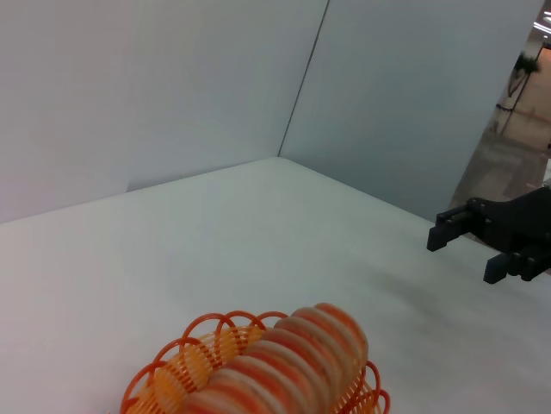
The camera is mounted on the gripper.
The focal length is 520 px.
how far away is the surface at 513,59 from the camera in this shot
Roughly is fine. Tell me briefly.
Roughly 848 millimeters.
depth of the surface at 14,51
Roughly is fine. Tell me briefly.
The surface at 14,51 sits about 411 millimeters away.
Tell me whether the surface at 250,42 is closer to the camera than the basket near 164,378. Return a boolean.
false
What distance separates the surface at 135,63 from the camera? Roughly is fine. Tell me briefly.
Its depth is about 530 millimeters.
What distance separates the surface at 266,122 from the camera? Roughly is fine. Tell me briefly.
The depth is 848 millimeters.
